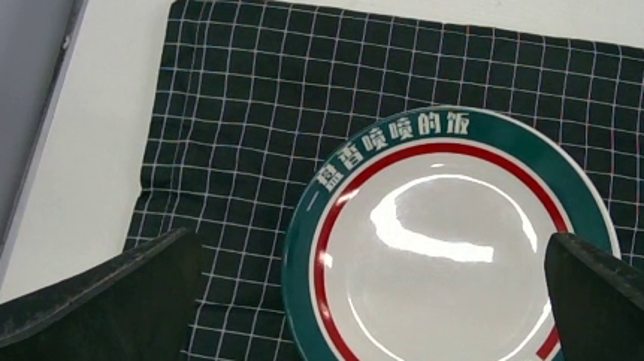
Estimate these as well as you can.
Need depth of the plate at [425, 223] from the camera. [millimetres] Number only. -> 360
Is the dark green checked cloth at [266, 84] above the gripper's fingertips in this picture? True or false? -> true
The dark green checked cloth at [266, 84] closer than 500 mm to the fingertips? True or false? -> true
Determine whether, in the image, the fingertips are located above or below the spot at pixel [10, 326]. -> above
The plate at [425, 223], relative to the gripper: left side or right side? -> right
